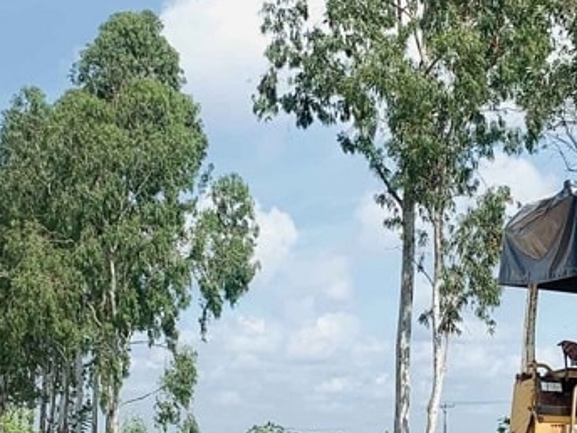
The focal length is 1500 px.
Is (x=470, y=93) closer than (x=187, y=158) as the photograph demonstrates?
Yes

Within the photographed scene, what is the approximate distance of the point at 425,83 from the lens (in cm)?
2737

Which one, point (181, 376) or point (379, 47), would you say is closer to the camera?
point (379, 47)

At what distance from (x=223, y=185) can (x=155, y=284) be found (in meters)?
3.68

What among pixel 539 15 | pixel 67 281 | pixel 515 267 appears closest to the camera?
pixel 515 267

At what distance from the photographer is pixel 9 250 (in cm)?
4472

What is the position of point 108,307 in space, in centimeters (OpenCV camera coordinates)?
(-528, 268, 4371)

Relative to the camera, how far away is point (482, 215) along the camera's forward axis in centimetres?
2955

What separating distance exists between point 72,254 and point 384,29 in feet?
58.4

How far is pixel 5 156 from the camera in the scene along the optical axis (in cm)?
5001

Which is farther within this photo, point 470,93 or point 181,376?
point 181,376

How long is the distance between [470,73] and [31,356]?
89.8ft

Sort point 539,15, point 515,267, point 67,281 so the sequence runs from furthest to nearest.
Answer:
point 67,281 → point 539,15 → point 515,267

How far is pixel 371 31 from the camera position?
2789 cm

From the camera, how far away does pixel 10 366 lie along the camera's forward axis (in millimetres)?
50440

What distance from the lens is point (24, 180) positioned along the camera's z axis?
4541 centimetres

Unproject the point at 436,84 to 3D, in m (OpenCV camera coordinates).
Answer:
(2.72, -2.41, 27.52)

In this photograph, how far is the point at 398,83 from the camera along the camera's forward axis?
27328 mm

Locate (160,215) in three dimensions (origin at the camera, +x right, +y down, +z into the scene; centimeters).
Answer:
(-372, -2, 4327)

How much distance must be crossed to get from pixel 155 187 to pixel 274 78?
14.4 metres

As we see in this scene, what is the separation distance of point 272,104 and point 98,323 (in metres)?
15.6

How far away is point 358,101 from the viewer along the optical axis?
27934mm

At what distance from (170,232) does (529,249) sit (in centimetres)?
3350
